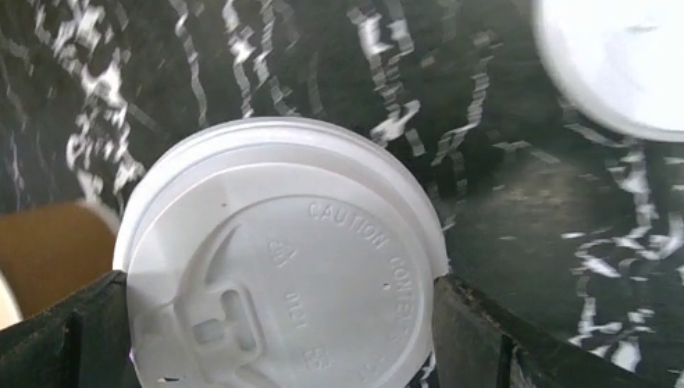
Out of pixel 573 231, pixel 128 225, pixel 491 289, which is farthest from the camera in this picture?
pixel 491 289

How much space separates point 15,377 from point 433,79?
0.662 feet

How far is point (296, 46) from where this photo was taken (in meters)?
0.27

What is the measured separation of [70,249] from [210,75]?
11.6cm

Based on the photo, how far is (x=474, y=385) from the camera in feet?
0.37

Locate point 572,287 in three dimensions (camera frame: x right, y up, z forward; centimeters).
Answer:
(9.5, -3.9, 25.2)

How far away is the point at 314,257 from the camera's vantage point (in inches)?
5.51

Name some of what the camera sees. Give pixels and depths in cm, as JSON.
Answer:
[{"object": "white lid", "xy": [280, 284], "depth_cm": 14.2}]

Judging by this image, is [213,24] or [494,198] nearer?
[494,198]

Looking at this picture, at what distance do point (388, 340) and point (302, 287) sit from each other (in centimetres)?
2.6

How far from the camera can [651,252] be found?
236mm

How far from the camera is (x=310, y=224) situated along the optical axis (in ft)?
0.45

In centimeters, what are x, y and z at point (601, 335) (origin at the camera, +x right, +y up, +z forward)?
(10.8, -5.9, 25.3)

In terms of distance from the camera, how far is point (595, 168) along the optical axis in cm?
23.6

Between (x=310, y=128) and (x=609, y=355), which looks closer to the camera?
(x=310, y=128)

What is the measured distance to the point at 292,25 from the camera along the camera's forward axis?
0.886ft

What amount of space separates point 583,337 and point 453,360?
0.496 ft

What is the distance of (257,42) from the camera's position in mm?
280
